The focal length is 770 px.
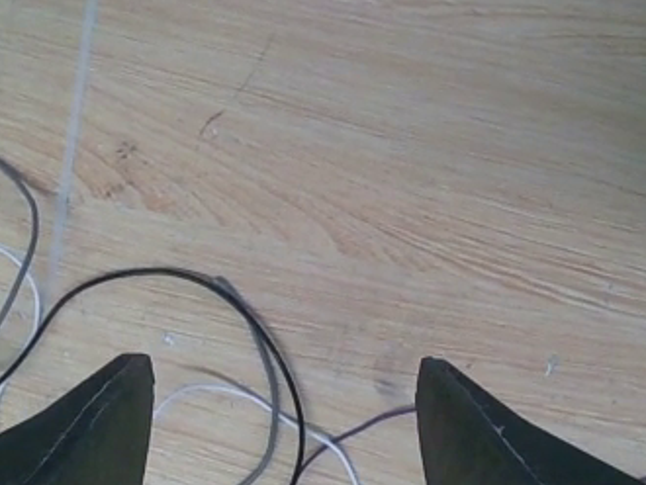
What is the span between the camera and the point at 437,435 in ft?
0.423

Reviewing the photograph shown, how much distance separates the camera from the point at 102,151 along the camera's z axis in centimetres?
36.3

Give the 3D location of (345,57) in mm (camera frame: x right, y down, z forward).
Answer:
(10, -88, 372)

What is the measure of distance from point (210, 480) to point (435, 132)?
190 mm

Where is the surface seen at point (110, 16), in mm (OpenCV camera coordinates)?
(-103, -109, 375)

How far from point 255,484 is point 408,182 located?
6.05 inches

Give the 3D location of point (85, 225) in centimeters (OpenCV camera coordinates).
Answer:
(-11.1, -0.8, 35.6)

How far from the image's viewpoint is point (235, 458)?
33.8cm

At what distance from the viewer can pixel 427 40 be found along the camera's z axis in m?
0.373

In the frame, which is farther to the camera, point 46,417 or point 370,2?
point 370,2

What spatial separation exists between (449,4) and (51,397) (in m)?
0.262

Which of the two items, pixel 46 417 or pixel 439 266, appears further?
pixel 439 266

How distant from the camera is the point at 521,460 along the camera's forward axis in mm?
92

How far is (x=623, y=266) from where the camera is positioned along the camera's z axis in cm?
35.4

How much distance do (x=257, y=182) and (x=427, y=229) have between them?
0.082 meters

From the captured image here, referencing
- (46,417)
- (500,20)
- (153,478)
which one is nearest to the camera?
(46,417)

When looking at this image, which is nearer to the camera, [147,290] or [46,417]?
[46,417]

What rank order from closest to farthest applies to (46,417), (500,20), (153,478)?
(46,417), (153,478), (500,20)

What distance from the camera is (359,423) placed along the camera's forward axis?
341mm

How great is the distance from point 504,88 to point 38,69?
223 mm

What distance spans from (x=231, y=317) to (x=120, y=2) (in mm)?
163

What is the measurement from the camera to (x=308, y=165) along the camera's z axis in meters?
0.362

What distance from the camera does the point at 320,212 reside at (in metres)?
0.358
